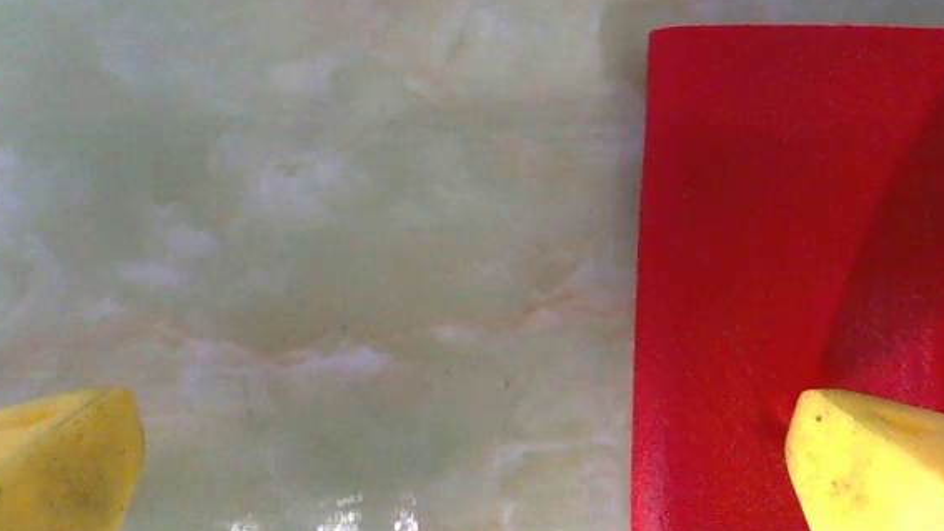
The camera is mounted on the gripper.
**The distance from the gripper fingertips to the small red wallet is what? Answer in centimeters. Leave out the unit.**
5.7

